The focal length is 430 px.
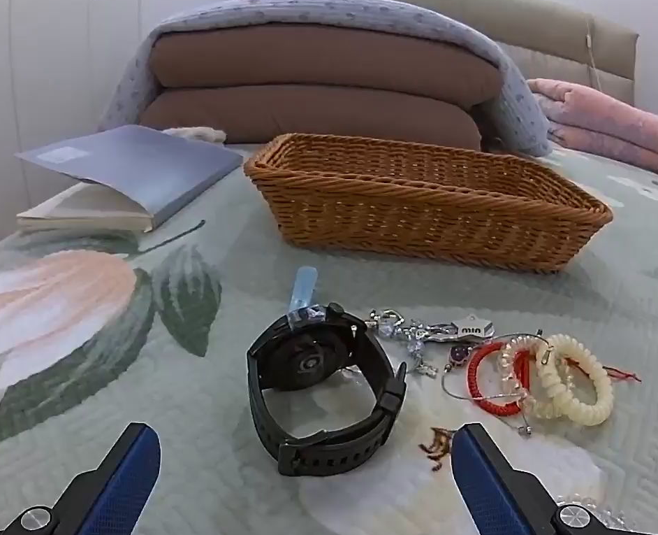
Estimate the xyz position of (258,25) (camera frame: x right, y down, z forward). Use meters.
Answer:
(-0.116, -0.421, 0.657)

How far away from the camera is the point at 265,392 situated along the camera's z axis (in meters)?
0.192

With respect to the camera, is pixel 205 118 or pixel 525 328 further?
pixel 205 118

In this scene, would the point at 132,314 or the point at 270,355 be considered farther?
the point at 132,314

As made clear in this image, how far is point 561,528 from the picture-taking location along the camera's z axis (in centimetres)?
6.1

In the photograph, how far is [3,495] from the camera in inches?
4.68

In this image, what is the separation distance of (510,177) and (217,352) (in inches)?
14.44

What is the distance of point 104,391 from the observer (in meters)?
0.183

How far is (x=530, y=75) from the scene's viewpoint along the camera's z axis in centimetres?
160.6

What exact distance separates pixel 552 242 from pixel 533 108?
59.9 centimetres

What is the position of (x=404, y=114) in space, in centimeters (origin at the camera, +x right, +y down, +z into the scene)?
(13.3, -26.8, 71.5)

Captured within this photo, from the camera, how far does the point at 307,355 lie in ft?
0.603

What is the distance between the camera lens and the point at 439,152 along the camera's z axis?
0.441m

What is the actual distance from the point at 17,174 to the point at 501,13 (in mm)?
1942

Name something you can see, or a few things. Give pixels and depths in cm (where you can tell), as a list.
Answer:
- open book [122,183]: 36.7 cm
- black watch [300,361]: 18.5 cm
- cream coil band [601,400]
- red coil band [476,395]
- basket [422,204]: 29.2 cm

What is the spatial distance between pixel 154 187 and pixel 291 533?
0.351 m

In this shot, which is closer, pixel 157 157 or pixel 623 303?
pixel 623 303

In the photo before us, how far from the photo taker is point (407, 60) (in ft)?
2.263
